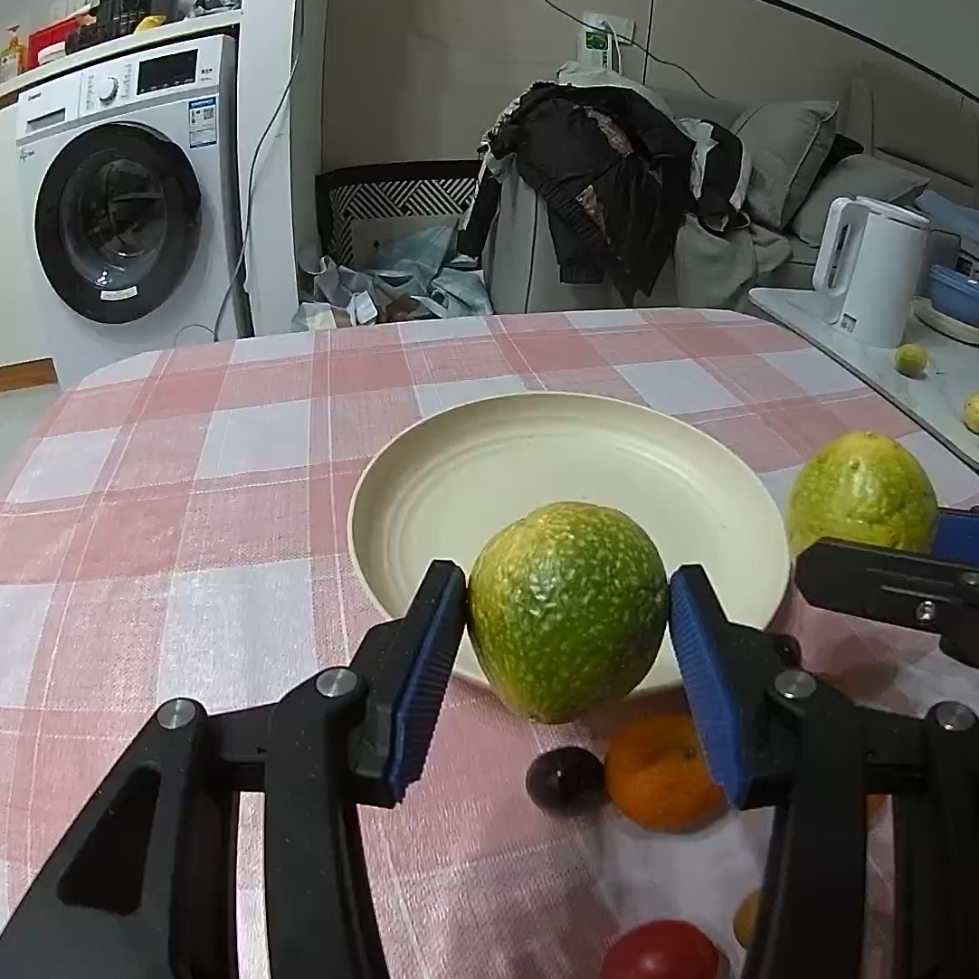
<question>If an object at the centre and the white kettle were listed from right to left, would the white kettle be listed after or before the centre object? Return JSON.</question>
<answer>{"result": "before"}</answer>
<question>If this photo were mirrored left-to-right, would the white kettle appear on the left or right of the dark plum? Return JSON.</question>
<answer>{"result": "left"}</answer>
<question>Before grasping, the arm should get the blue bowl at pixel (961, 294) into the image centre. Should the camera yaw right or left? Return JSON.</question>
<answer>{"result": "right"}</answer>
